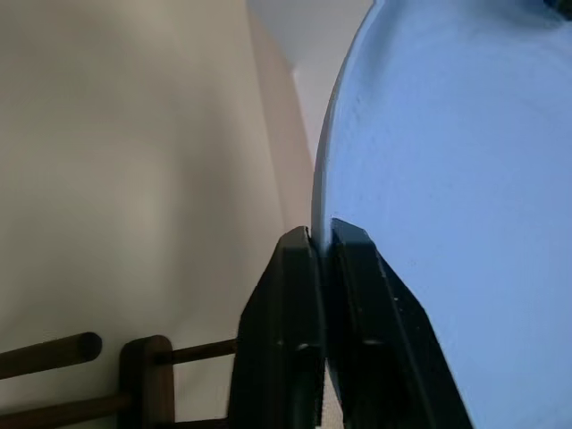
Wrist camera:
Operator: Who is nearer to the camera, the surface at (402,60) or the surface at (378,275)?
Robot: The surface at (378,275), by the look of it.
Operator: Which one is deeper in the image, the surface at (411,229) or the surface at (174,410)?
Robot: The farther one is the surface at (174,410).
Operator: Depth reading at the surface at (464,261) in mm? Roughly is fine.
Robot: Depth: 128 mm.
Operator: What is the distance between the camera and the surface at (525,138) in mm? Roughly is fine.
Robot: Estimated at 144 mm.
Operator: Tell me the distance from the camera to the surface at (508,42). (Unit: mm) Roughly is fine.
Robot: Maybe 138 mm.
